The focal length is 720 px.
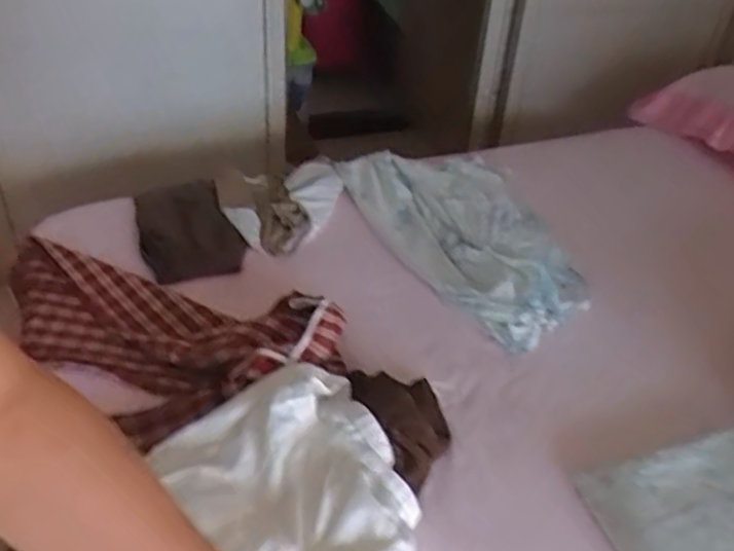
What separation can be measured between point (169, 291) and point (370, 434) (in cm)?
49.5

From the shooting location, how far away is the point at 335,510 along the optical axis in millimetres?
794

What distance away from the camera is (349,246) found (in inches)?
57.21

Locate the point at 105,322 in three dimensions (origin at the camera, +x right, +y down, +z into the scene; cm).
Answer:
(-41.6, 7.4, 114.7)

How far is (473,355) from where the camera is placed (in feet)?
3.852

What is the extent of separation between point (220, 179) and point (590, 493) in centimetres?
94.0

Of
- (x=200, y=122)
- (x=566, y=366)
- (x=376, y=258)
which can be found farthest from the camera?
(x=200, y=122)

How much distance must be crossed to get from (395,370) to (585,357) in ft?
1.120

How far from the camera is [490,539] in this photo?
36.57 inches

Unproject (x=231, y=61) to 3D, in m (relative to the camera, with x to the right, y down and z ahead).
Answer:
(-0.318, -0.504, 1.696)

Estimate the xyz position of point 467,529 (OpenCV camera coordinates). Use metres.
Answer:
(0.130, 0.331, 0.938)

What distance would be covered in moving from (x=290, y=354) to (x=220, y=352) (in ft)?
0.371

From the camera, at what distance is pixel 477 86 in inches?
83.16

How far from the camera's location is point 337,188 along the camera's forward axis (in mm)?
1500

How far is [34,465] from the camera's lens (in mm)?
355

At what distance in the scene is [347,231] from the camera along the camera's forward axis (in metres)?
1.464

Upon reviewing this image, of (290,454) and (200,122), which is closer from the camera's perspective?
(290,454)

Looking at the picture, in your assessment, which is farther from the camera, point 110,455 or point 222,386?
point 222,386

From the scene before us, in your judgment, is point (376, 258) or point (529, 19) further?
point (529, 19)

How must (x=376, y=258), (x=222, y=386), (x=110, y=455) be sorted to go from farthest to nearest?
1. (x=376, y=258)
2. (x=222, y=386)
3. (x=110, y=455)

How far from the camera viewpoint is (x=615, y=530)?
904 millimetres

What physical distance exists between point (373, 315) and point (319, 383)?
44.0 centimetres

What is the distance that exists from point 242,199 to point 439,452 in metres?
0.711
